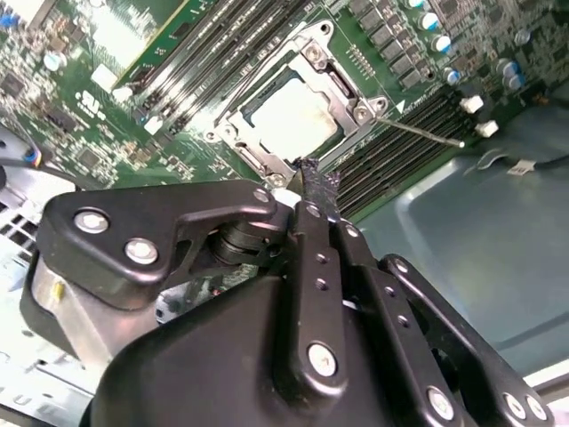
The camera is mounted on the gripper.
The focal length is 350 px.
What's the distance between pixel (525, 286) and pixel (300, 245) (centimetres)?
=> 12.1
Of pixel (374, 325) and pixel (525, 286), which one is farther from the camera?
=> pixel (525, 286)
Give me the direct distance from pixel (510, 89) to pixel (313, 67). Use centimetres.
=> 12.2
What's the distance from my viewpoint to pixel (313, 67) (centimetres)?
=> 20.3
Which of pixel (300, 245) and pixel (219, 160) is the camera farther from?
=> pixel (219, 160)
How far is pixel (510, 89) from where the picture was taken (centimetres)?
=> 21.3
